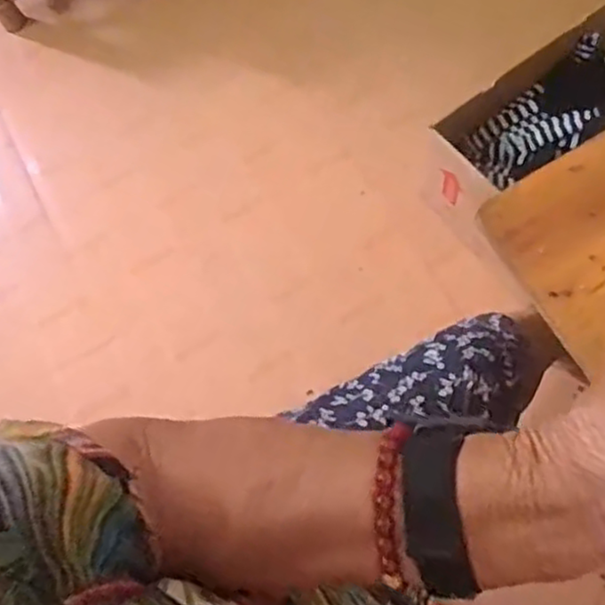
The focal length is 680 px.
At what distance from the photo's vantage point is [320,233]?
1.093m

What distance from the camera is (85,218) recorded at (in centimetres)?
112.6

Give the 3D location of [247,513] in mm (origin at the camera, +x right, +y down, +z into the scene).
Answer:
(-22, 85, 302)

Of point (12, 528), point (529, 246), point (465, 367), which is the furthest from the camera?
point (465, 367)

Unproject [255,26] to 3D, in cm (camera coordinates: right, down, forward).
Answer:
(-8.5, -49.4, 115.8)

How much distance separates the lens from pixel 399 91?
1123mm

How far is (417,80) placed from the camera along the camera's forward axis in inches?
44.21

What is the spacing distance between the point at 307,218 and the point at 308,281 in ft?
0.339

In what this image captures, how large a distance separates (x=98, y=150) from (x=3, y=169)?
161 mm

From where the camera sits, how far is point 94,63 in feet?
3.921

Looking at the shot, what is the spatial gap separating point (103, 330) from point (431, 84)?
2.209 ft

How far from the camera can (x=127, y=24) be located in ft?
3.929

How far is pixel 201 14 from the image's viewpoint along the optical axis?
117.3 cm

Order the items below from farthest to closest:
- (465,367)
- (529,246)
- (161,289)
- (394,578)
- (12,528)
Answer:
(161,289)
(465,367)
(529,246)
(394,578)
(12,528)

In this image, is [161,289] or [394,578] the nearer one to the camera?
[394,578]

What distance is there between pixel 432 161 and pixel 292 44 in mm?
328

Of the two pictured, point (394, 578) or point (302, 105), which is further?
point (302, 105)

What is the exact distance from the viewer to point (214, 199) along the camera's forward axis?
111.9cm

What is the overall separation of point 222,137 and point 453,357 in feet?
2.140

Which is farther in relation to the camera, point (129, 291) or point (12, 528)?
point (129, 291)

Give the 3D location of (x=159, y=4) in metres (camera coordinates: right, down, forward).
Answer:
(-0.264, -0.547, 1.194)

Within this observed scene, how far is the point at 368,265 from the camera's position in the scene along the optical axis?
1.086m

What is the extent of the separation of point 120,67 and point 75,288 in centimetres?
40.7
